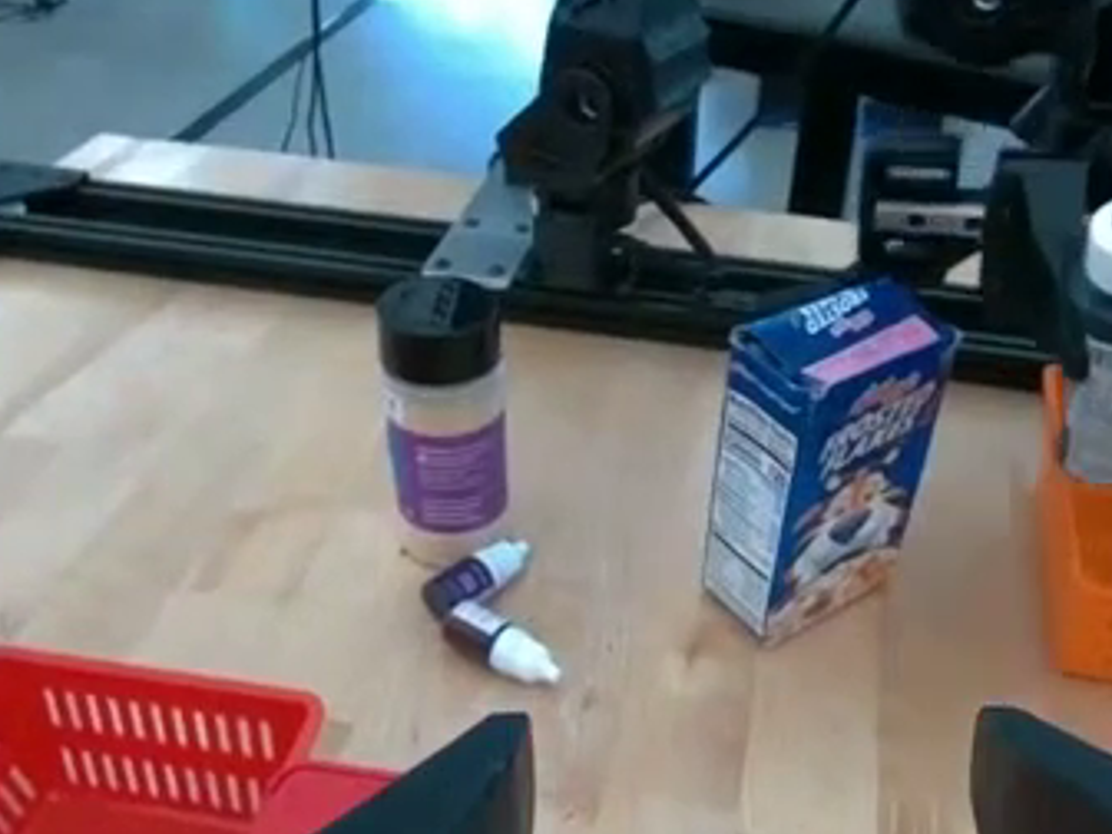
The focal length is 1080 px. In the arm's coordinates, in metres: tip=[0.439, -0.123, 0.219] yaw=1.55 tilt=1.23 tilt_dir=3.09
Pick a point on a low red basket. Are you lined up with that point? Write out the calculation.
Low red basket: pixel (28, 822)
Spot straight below the gripper: below the picture
Offset right in the picture ≈ -0.192 m
Offset up in the picture ≈ 0.137 m
Picture right, in the arm's axes = (cos(yaw), sin(yaw)) = (cos(1.55), sin(1.55)) = (0.021, 1.000)
Picture up, in the arm's axes = (-sin(yaw), cos(yaw)) = (-1.000, 0.021)
Move = offset right × picture right + offset up × picture up = -0.192 × (0.021, 1.000) + 0.137 × (-1.000, 0.021) = (-0.141, -0.189) m
Goal = tip + move = (0.439, -0.123) + (-0.141, -0.189) = (0.298, -0.312) m
Distance to move = √((-0.141)² + (-0.189)²) = 0.236 m
Lined up (within 0.02 m)? 0.236 ≥ 0.02, so no
